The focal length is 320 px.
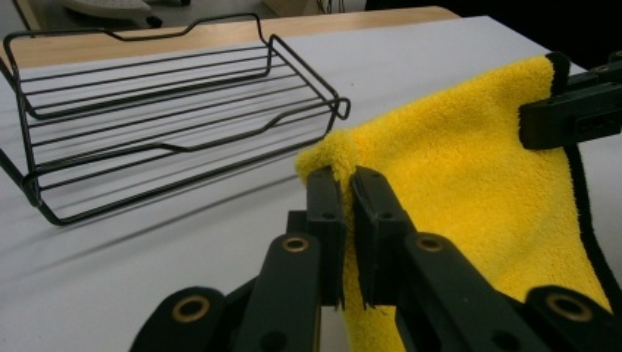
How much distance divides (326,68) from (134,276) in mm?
284

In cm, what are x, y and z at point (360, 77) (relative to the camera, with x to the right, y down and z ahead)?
(5.5, -11.3, 36.3)

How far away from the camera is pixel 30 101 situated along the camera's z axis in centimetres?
24.8

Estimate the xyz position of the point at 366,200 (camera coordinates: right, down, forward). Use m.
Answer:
(0.015, 0.007, 0.089)

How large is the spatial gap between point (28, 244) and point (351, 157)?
0.189 meters

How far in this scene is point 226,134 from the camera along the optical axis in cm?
26.2

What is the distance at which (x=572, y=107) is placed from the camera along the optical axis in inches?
5.63

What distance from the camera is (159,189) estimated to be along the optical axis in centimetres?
21.2

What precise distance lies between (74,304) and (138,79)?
205 mm

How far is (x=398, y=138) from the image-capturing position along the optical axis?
5.07 inches

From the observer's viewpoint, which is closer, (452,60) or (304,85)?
(304,85)

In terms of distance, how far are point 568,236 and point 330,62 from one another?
300 millimetres

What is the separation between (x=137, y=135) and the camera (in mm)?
245

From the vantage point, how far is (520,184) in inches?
5.92

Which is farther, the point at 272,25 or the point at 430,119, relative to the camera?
the point at 272,25

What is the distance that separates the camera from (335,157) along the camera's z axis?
0.364ft

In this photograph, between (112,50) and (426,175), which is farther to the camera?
(112,50)

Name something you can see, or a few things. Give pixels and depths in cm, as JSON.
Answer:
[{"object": "rack", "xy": [169, 110], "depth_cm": 27.0}]
